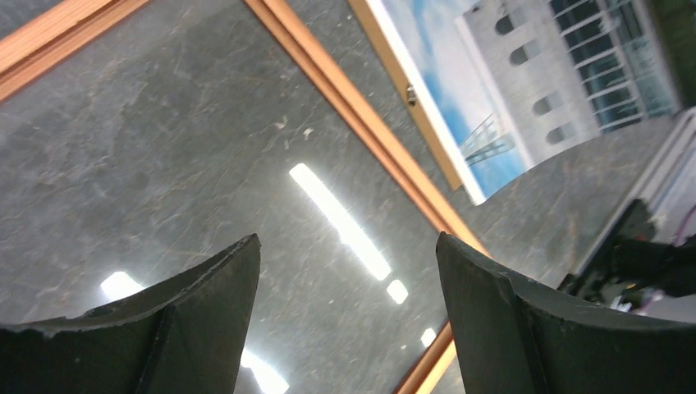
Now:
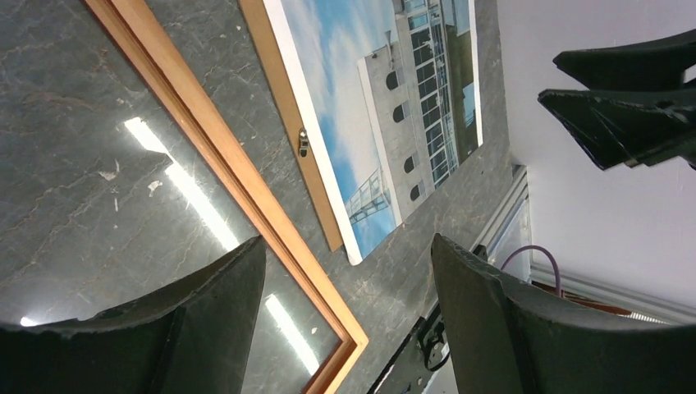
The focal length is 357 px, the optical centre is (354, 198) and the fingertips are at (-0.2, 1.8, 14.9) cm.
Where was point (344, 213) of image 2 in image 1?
[459, 155]
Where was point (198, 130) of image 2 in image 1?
[331, 88]
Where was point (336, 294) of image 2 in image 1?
[466, 230]
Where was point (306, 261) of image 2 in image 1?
[432, 194]
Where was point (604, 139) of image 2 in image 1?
out of view
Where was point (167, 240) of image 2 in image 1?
[321, 170]
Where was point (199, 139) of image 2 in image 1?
[333, 95]
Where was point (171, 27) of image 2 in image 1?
[307, 25]
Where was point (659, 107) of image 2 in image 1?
out of view
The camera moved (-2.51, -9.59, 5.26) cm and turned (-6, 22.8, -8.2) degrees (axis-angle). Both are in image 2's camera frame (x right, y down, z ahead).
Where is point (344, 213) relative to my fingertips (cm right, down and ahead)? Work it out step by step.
Same point in image 1: (459, 155)
Lens distortion: small
Without the rotation = (459, 155) rotated by (6, -22.8, 8.2) degrees = (322, 124)
Shift in y = 124 − 213 = -89 px
Pixels from centre = 124 − 198 = -74 px
Depth = (focal length × move down − pixels from centre × move ahead) / shift = (357 × (-9.59) − (-74) × 5.26) / (-89) = (-3423.63 − (-389.24)) / (-89) = -3034.39 / (-89) = 34.1 cm
Right of the camera = (x − centre x) × depth / focal length = (344 − 354) × 34.1 / 357 = -1.0 cm
Down from the camera = (y − centre y) × depth / focal length = (213 − 198) × 34.1 / 357 = 1.4 cm
From the fingertips = (right, down, depth) − fingertips = (-1.0, 1.4, 34.1) − (-0.2, 1.8, 14.9) = (-0.8, -0.4, 19.2) cm
Would closing now pinch that exact spot? no
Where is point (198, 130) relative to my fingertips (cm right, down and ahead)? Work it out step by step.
Same point in image 1: (331, 88)
Lens distortion: small
Without the rotation = (331, 88) rotated by (6, -22.8, 8.2) degrees = (195, 17)
Shift in y = 17 − 130 = -113 px
Pixels from centre = 17 − 198 = -181 px
Depth = (focal length × move down − pixels from centre × move ahead) / shift = (357 × (-9.59) − (-181) × 5.26) / (-113) = (-3423.63 − (-952.06)) / (-113) = -2471.57 / (-113) = 21.9 cm
Right of the camera = (x − centre x) × depth / focal length = (198 − 354) × 21.9 / 357 = -9.6 cm
Down from the camera = (y − centre y) × depth / focal length = (130 − 198) × 21.9 / 357 = -4.2 cm
From the fingertips = (right, down, depth) − fingertips = (-9.6, -4.2, 21.9) − (-0.2, 1.8, 14.9) = (-9.4, -6.0, 7.0) cm
Would closing now pinch that exact spot? no
